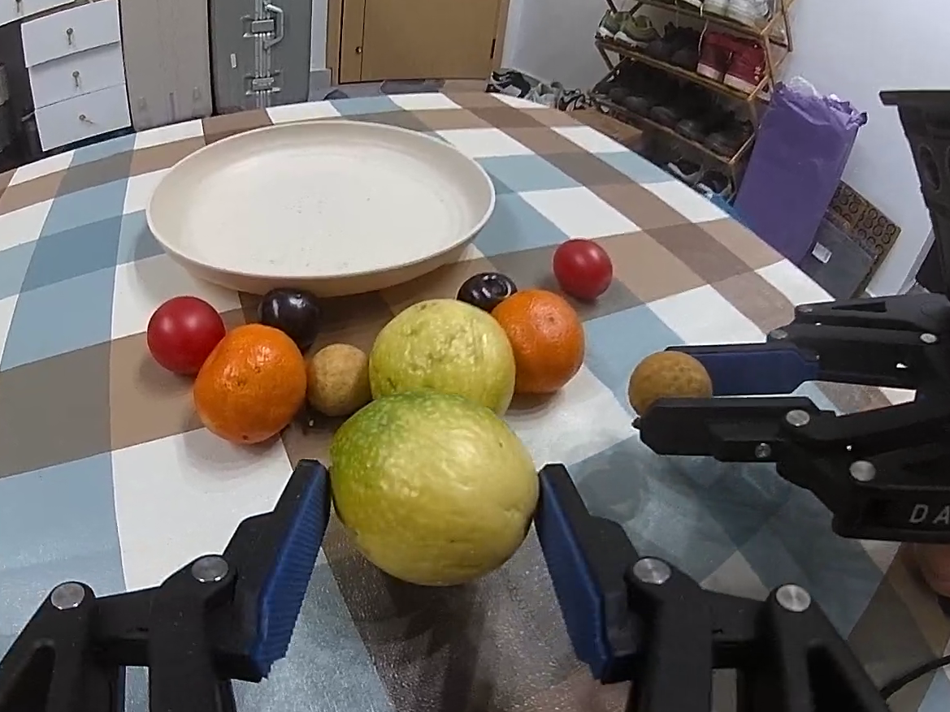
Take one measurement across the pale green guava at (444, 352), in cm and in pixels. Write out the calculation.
Actual span ≈ 4.6 cm
Edges: (373, 343), (515, 361)
Apparent span = √((515 - 373)² + (361 - 343)²) = 143 px
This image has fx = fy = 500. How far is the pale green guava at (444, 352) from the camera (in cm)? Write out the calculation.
Distance from the camera = focal length × actual span / apparent span = 500 × 4.6 / 143 = 16.1 cm
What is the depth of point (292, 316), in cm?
19.3
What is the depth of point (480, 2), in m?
2.044
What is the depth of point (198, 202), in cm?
27.5
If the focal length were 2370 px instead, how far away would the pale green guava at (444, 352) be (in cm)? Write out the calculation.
Distance from the camera = focal length × actual span / apparent span = 2370 × 4.6 / 143 = 76.2 cm
